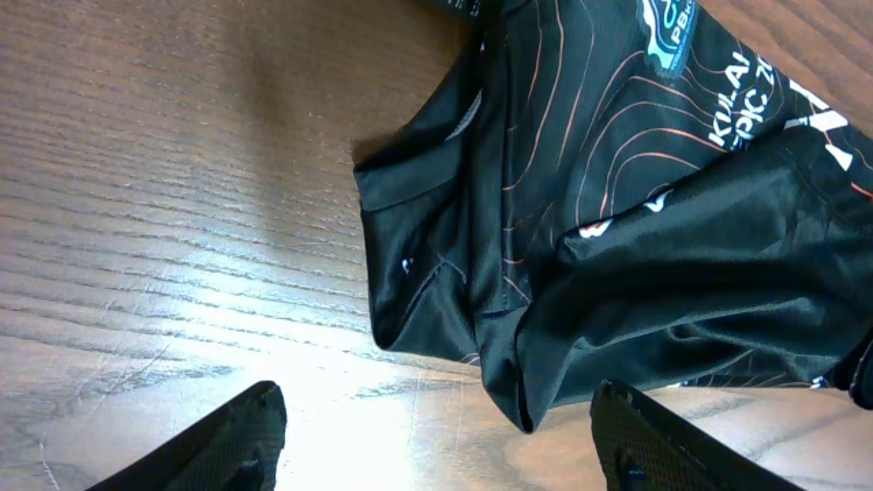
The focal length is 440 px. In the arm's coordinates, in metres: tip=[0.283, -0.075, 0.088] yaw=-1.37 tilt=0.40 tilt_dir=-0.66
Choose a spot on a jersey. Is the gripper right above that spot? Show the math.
Jersey: at (614, 205)
Where the gripper would land: (367, 283)
Offset right in the picture: about 0.116 m
Offset up in the picture: about 0.032 m
Picture right, in the arm's axes = (cos(yaw), sin(yaw)) = (cos(-1.37), sin(-1.37)) = (0.199, -0.980)
Picture up, in the arm's axes = (-sin(yaw), cos(yaw)) = (0.980, 0.199)
Move = offset right * picture right + offset up * picture up = 0.116 * (0.199, -0.980) + 0.032 * (0.980, 0.199) = (0.054, -0.107) m
Target = tip + move = (0.283, -0.075) + (0.054, -0.107) = (0.337, -0.182) m
Distance to move = sqrt(0.054^2 + (-0.107)^2) = 0.120 m
Lined up (within 0.02 m)? 0.120 >= 0.02, so no
